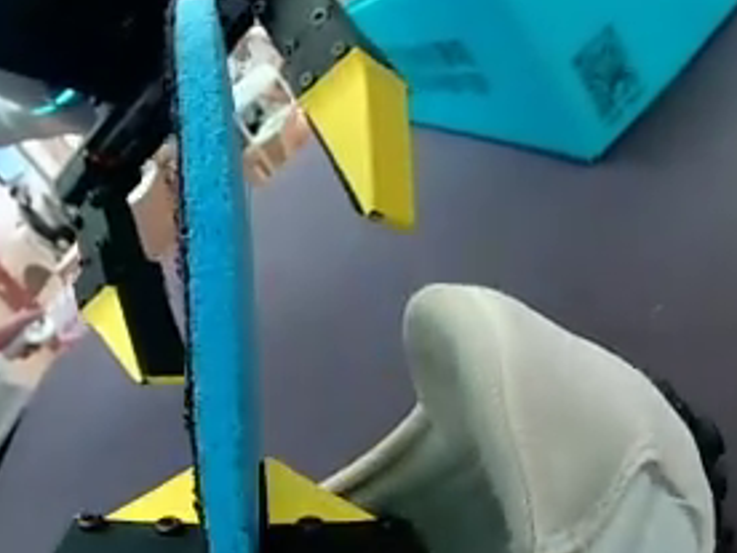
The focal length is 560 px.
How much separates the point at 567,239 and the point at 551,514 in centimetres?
22.2

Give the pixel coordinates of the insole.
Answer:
(209, 215)

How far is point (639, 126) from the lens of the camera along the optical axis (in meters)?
0.31

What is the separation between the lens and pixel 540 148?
36.7 cm

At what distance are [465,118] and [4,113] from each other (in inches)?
14.79

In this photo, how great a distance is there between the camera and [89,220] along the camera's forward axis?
0.18m

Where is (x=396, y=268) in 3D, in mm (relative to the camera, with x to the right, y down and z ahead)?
(19, -5, 376)

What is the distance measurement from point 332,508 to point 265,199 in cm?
69.5

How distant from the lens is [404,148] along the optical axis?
134 mm

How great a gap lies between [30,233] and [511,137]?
4.74m

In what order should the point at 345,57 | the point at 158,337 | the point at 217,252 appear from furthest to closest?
1. the point at 158,337
2. the point at 345,57
3. the point at 217,252

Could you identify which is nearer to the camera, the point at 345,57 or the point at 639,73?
the point at 345,57

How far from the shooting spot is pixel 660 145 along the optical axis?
28.7cm

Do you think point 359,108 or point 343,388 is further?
point 343,388

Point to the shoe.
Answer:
(551, 511)

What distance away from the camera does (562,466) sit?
0.275 ft

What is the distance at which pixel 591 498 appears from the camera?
0.09 metres

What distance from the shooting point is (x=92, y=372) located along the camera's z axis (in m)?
0.63

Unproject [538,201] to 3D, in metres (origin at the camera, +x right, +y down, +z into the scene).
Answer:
(0.104, -0.043, 0.329)
